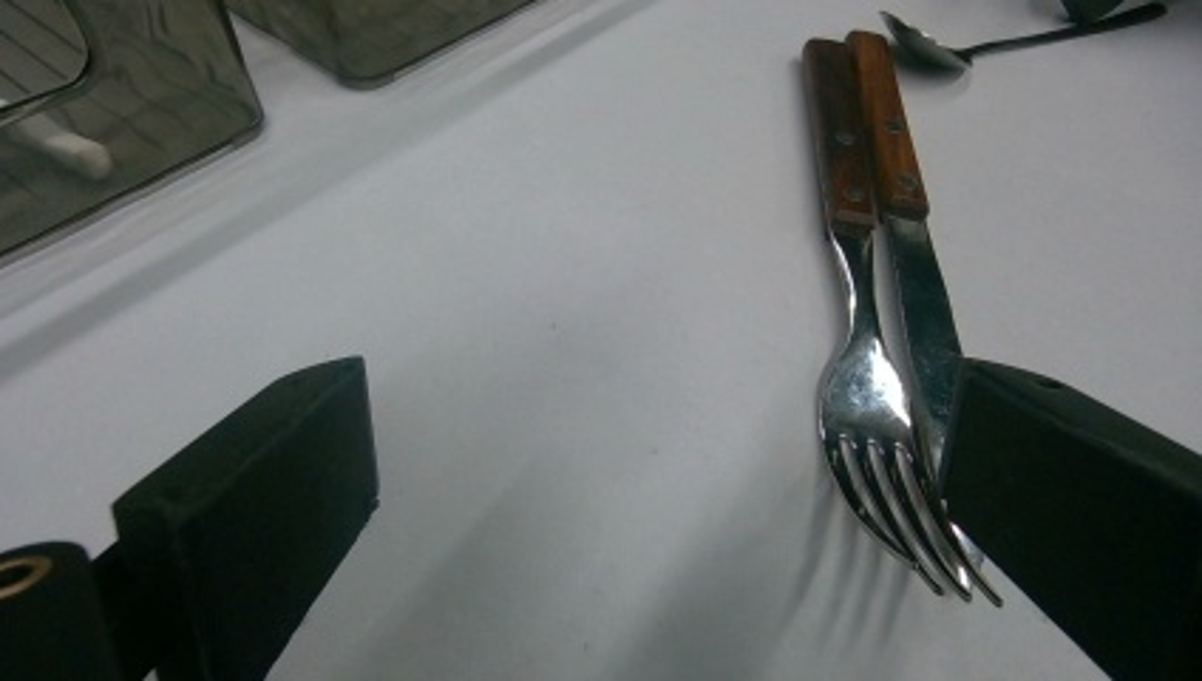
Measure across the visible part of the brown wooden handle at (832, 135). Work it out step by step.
True span: about 1.5 cm
Edges: (815, 138), (860, 131)
Span in the image = sqrt((860 - 815)^2 + (138 - 131)^2) = 46 px
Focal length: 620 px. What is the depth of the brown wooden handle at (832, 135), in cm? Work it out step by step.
Distance from the camera = focal length * true span / span in the image = 620 * 1.5 / 46 = 20.2 cm
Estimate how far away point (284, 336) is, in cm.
14.4
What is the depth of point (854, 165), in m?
0.188
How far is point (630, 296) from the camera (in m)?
0.162
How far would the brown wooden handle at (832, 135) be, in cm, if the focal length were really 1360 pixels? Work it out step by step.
Distance from the camera = focal length * true span / span in the image = 1360 * 1.5 / 46 = 44.3 cm
